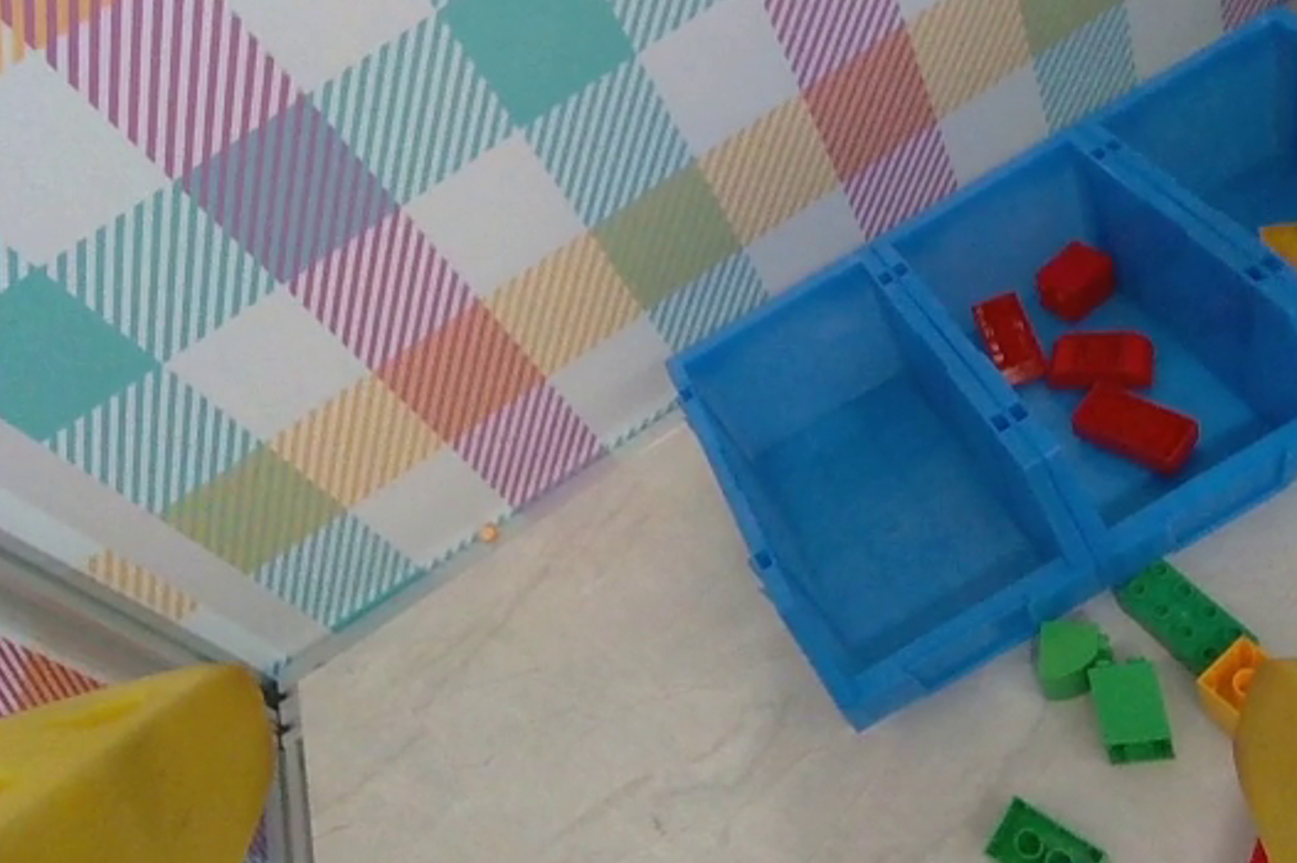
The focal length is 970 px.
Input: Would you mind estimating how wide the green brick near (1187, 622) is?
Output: 3.5 centimetres.
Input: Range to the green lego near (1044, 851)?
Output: 45.7 centimetres.
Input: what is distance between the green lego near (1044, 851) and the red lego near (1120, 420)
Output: 24.1 centimetres.
